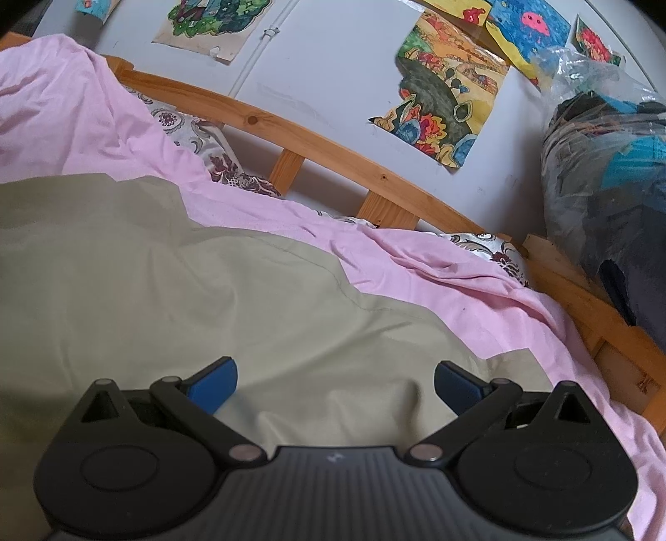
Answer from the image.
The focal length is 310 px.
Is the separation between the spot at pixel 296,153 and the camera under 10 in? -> no
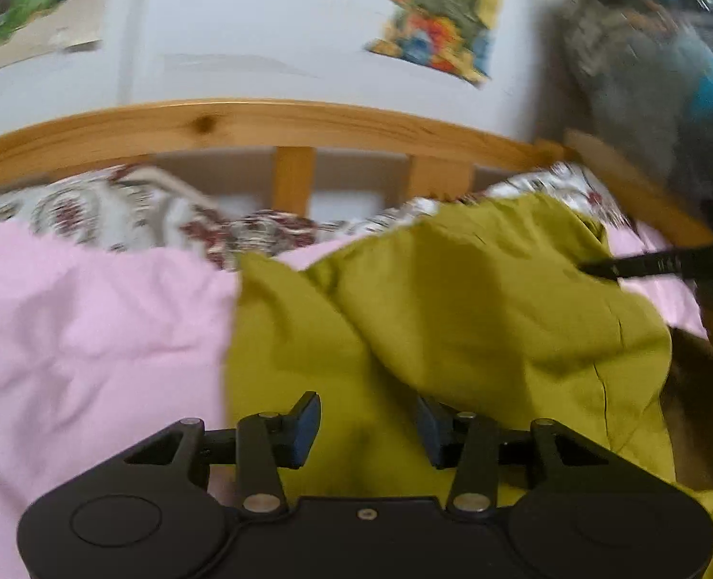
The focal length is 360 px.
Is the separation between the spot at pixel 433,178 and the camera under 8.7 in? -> no
